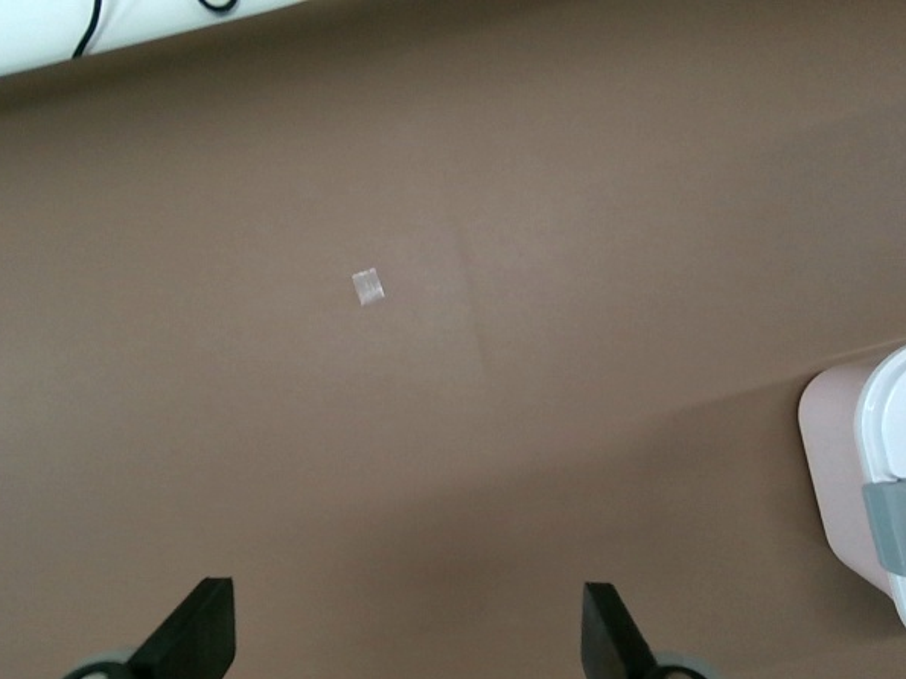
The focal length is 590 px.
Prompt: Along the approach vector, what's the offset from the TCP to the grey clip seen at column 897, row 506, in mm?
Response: 232

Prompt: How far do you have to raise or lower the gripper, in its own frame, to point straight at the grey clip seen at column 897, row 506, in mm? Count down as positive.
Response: 50

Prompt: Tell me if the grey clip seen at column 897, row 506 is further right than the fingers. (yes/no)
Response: Yes

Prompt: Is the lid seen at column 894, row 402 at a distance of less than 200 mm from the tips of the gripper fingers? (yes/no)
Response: No

